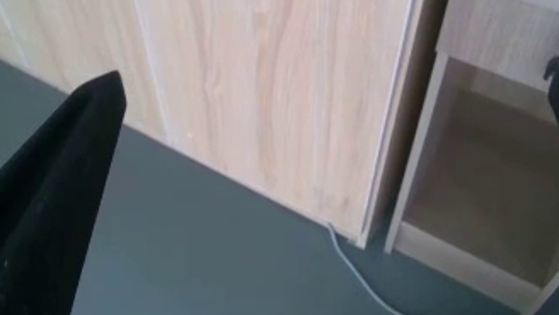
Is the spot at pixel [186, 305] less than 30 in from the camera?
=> No
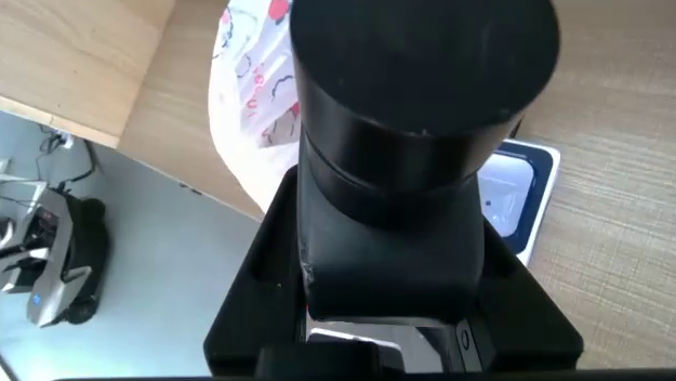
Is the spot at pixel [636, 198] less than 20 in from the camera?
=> Yes
